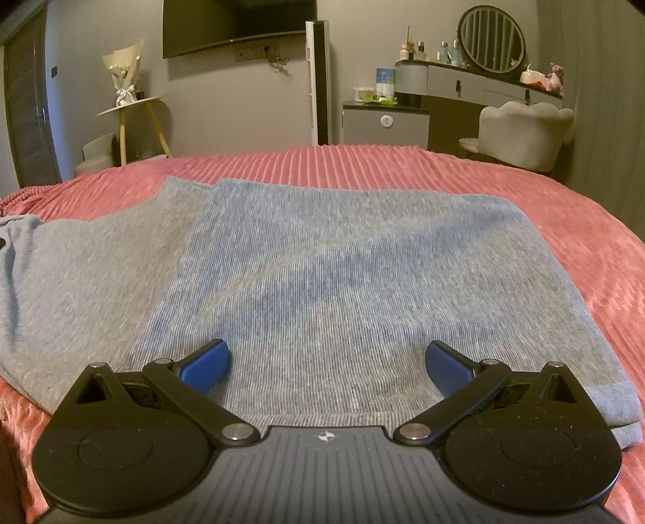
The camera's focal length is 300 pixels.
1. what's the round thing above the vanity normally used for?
It's a mirror, used for checking your appearance.
2. Could you estimate how far point (155, 64) is from the camera? Round it. Reply in plain English.
It's roughly 57 inches from the lens.
3. distance camera point (201, 401)
Round it. Reply in plain English.
Estimated at 3 inches.
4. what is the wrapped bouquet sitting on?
a small round side table
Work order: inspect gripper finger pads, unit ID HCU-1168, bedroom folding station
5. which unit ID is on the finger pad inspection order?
HCU-1168
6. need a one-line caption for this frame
A gripper faces a folded grey garment laid out in a bedroom.
